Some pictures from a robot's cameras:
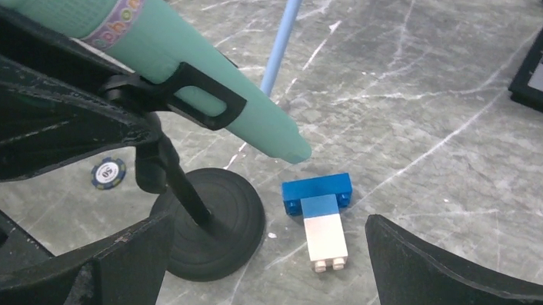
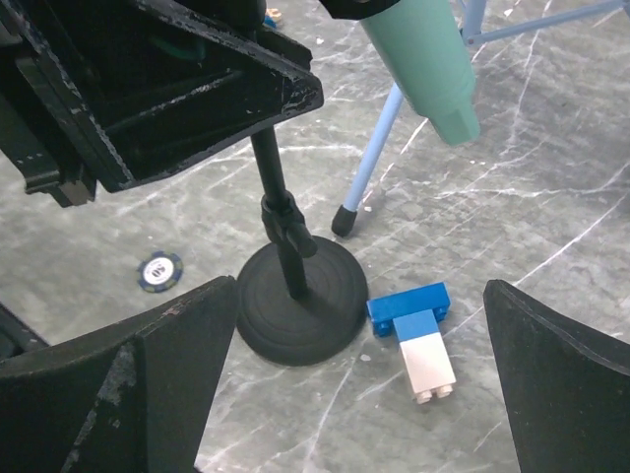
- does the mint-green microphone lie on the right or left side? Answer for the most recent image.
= right
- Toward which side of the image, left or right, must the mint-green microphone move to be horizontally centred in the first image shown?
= right
